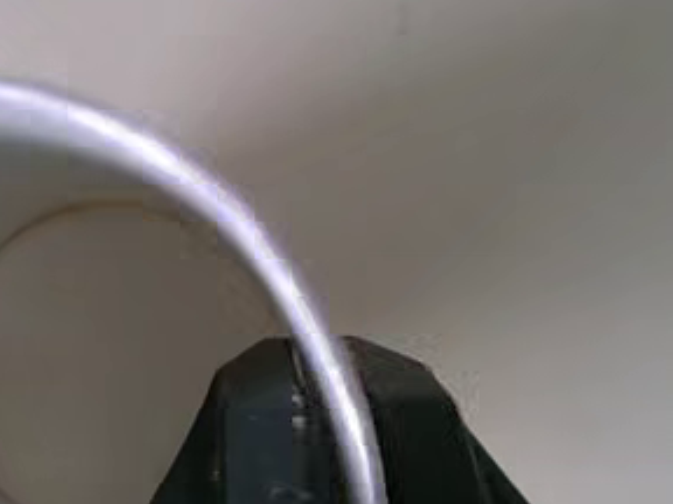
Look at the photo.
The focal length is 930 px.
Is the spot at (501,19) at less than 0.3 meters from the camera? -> Yes
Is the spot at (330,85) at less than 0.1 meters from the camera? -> No
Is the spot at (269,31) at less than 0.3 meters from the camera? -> Yes
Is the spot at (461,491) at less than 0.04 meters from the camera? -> No
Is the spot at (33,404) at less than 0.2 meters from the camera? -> Yes
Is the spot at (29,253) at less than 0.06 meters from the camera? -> No
